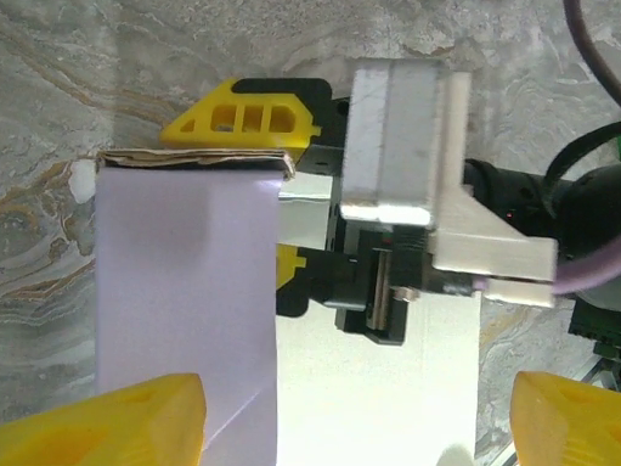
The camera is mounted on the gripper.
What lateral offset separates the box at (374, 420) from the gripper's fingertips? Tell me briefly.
It comes to 12 mm to the right.

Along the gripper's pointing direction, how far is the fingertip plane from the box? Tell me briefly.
Still 141 mm.

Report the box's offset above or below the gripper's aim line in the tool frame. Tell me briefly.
Approximately 164 mm down.

